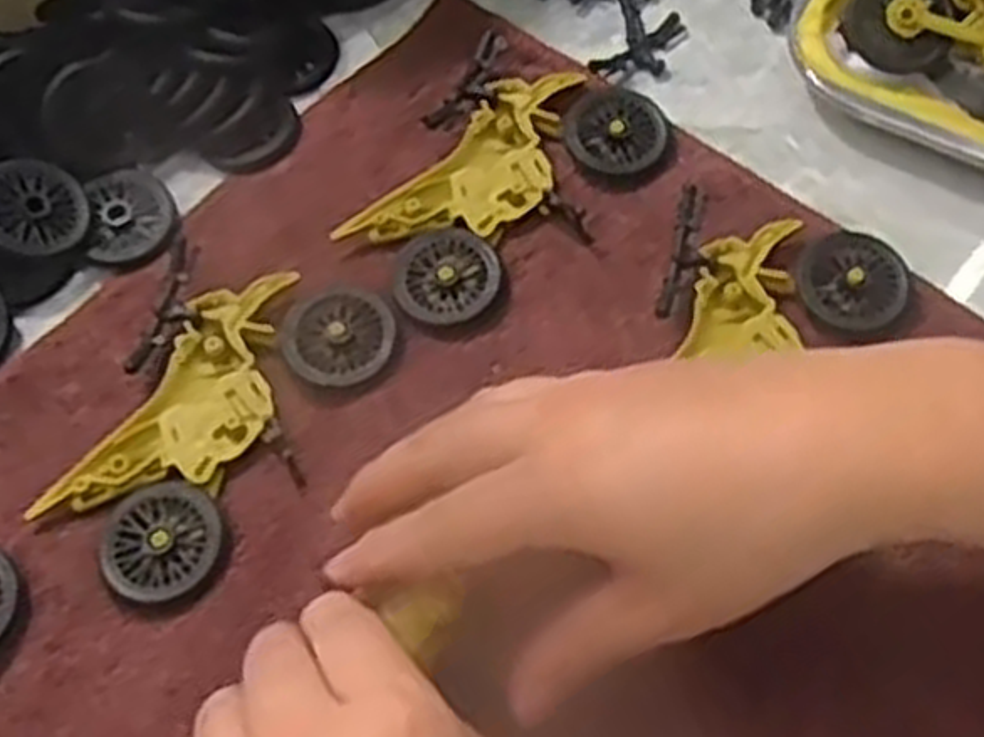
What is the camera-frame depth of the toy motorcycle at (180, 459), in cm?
41.0
